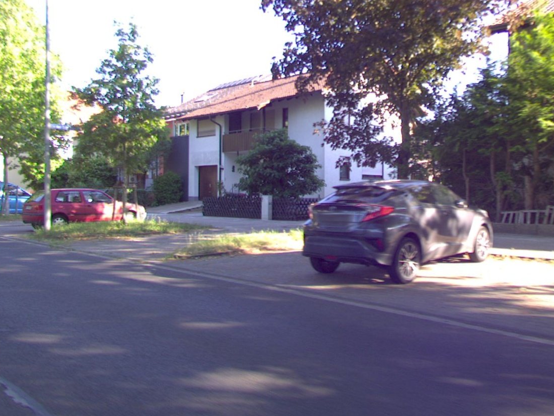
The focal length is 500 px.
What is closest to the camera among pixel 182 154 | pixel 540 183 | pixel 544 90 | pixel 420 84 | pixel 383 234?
pixel 383 234

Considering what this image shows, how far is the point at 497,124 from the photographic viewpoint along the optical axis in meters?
12.7

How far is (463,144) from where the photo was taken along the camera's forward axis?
1454 cm

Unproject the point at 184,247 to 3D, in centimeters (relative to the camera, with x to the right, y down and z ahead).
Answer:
(-221, 93, 1268)

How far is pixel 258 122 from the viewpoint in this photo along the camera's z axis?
29354mm

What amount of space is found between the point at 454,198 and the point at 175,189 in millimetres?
25276

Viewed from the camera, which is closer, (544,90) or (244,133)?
(544,90)

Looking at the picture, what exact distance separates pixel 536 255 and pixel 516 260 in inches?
18.1

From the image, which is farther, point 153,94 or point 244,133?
point 244,133

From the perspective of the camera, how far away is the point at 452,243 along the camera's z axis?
8.11 metres

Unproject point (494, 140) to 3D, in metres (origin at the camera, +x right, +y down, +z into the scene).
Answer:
(7.04, -2.10, 15.45)

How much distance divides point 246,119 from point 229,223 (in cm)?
1154

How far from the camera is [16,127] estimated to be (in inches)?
1061

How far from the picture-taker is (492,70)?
1413cm

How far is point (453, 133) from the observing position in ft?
46.8

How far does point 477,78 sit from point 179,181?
22119 millimetres

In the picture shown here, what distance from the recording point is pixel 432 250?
25.1 feet

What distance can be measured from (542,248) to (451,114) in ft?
19.4

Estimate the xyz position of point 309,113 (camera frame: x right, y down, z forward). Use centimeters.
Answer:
(176, -485, 2617)

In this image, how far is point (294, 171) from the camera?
2345cm

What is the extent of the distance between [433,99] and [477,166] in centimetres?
266

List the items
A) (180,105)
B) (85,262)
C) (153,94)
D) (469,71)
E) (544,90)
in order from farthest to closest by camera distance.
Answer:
(180,105) → (153,94) → (469,71) → (544,90) → (85,262)

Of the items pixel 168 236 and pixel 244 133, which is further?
pixel 244 133
